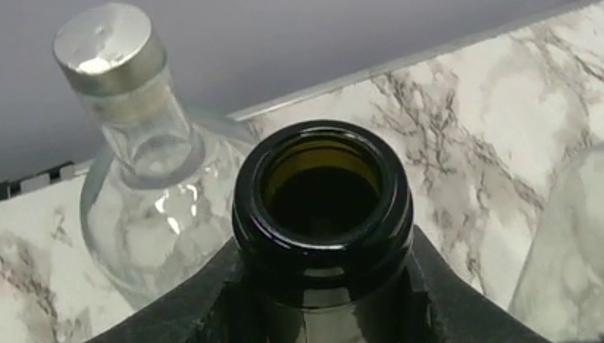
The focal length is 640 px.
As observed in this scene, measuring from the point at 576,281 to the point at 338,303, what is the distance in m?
0.154

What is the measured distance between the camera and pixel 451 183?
0.437 metres

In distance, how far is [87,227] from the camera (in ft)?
0.939

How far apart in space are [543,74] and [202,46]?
0.264 m

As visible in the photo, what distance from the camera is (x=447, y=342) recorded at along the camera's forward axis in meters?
0.079

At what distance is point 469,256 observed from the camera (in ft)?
1.327

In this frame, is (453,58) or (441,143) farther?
(453,58)

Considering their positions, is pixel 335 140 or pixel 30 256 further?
pixel 30 256

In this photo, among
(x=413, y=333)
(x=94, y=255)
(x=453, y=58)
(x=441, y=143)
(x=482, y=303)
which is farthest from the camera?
(x=453, y=58)

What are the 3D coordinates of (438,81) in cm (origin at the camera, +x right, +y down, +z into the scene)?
(10.8, -7.0, 49.3)

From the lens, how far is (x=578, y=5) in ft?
1.731

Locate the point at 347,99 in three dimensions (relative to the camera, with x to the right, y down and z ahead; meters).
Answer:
(0.036, -0.056, 0.493)

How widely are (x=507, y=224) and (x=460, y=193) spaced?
0.038 m

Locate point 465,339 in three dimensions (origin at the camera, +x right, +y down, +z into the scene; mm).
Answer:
(21, 21, 80)

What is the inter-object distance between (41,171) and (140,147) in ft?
1.017

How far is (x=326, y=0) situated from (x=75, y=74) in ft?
1.028

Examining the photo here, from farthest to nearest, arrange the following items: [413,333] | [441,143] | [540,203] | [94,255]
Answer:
[441,143] → [540,203] → [94,255] → [413,333]

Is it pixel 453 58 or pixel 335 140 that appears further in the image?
pixel 453 58

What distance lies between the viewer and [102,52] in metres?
0.207

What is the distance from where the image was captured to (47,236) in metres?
0.453

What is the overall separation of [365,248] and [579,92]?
0.439 meters

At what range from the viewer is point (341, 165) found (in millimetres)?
103

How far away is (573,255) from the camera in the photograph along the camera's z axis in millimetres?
216
